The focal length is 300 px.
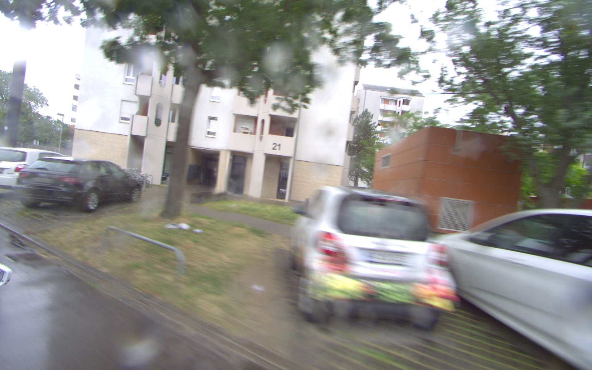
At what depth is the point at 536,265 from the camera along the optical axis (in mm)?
3265

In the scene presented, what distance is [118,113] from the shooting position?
21592mm

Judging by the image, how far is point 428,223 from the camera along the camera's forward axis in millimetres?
3413

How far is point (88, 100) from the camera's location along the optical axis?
2161cm

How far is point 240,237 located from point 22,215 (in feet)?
17.2

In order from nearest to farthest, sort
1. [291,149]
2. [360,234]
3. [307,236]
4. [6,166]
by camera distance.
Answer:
[360,234] → [307,236] → [6,166] → [291,149]

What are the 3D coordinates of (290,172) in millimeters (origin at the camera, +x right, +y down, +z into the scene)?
(-456, -1400, 21452)

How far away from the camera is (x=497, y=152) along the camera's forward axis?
396 inches

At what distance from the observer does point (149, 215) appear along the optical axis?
7432mm

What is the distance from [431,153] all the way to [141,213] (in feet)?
29.9

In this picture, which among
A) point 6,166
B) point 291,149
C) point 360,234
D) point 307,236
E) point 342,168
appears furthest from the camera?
point 342,168

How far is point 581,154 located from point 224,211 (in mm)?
11078

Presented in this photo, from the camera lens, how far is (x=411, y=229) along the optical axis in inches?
134

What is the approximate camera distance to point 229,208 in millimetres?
12609

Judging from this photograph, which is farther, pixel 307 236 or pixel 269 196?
pixel 269 196

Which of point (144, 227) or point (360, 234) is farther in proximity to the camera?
point (144, 227)

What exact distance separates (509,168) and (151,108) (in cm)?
2056

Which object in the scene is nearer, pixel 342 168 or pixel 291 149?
pixel 291 149

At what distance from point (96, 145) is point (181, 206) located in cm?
1906

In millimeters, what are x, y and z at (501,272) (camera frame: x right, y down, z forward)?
(2474, 928, 3689)

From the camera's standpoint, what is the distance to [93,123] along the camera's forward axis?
21.6m

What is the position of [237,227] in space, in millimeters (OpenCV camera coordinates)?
(-1582, 878, 8101)

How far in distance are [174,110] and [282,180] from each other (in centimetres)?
1014
